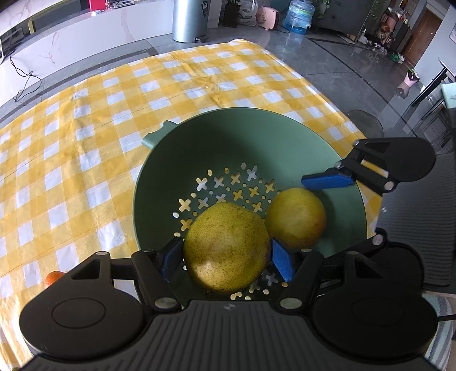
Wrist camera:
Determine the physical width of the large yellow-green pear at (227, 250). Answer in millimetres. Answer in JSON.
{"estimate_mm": 58}
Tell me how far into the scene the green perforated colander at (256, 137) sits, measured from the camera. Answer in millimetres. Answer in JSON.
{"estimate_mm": 226}
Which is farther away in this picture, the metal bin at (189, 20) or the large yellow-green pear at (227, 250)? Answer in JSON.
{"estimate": "metal bin"}
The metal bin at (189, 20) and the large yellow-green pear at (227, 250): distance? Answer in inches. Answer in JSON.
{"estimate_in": 59.3}
